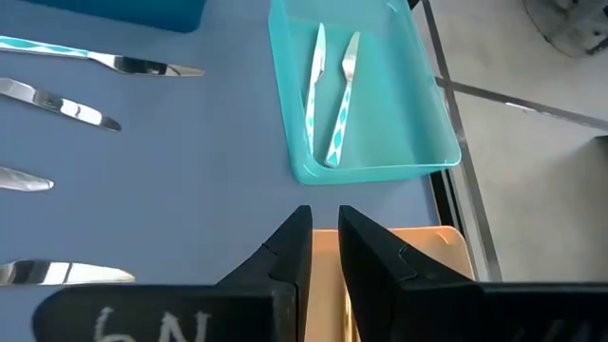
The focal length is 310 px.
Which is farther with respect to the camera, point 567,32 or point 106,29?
point 567,32

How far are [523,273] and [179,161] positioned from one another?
71.51 inches

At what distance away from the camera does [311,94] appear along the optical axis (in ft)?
1.228

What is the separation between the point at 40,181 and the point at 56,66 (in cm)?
11.4

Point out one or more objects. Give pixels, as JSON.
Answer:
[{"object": "tan bin", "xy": [446, 256]}]

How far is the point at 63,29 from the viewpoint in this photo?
0.302 meters

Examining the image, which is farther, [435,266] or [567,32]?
[567,32]

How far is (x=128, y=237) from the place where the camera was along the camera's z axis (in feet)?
0.844

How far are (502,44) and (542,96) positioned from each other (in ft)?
1.574

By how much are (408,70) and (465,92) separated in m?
1.757

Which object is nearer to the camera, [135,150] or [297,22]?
[135,150]

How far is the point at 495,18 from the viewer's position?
2.381 meters

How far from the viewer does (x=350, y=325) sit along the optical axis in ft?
0.972

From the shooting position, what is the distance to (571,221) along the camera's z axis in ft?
5.912

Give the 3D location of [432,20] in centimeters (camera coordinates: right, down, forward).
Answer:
(88.5, -100.4, 207.3)

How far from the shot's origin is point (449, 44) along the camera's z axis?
2.039 meters

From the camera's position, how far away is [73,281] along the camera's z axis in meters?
0.234

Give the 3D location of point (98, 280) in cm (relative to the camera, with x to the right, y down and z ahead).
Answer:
(-15.9, 8.7, 24.0)
